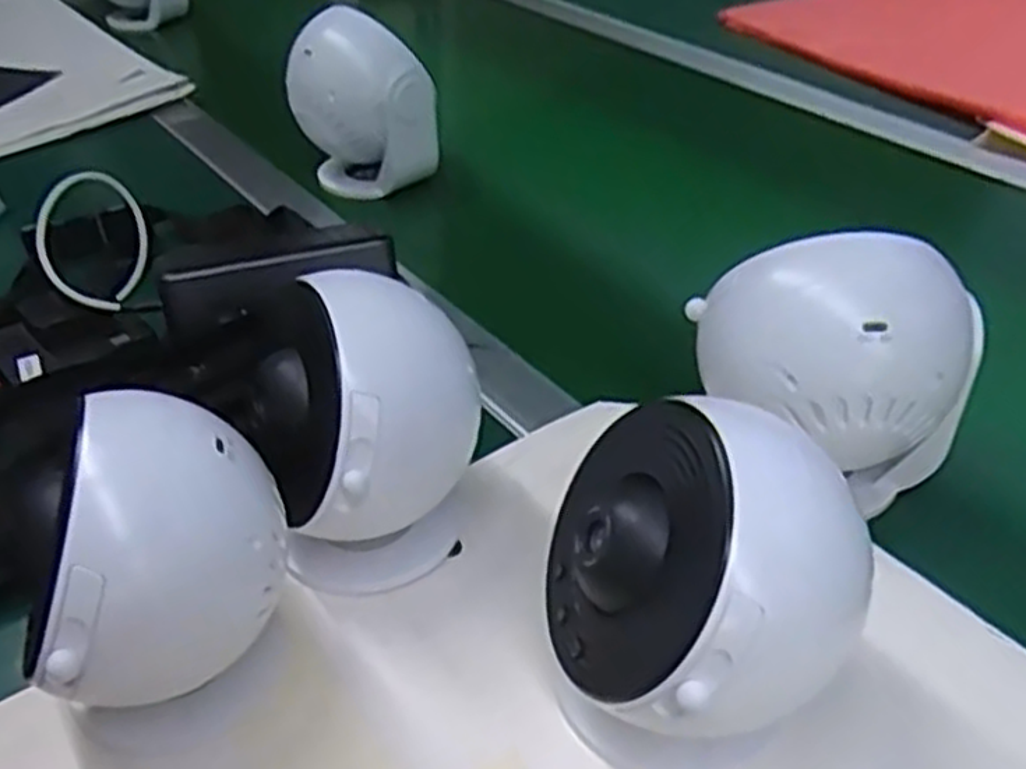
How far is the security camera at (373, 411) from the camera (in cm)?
38.0
